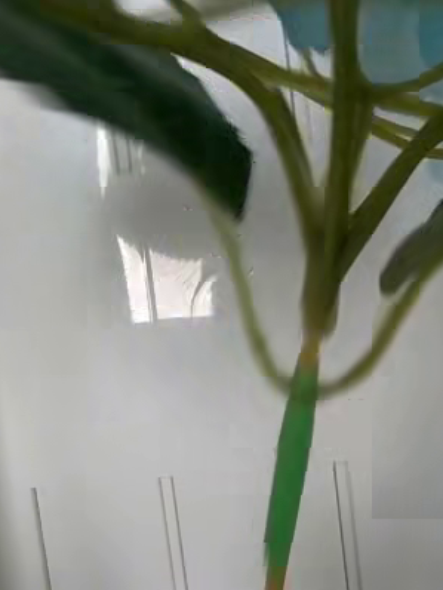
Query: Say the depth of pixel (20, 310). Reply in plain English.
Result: Close to 8.2 in.
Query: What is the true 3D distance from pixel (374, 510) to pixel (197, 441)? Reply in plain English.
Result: roughly 2.5 in
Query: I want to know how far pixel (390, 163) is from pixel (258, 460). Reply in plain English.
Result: About 4.1 in.
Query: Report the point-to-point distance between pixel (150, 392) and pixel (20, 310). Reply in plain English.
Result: That's roughly 2.2 in.
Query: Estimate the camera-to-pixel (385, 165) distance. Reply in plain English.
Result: I'd estimate 7.0 in.
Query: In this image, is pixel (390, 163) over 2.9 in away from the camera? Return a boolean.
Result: true
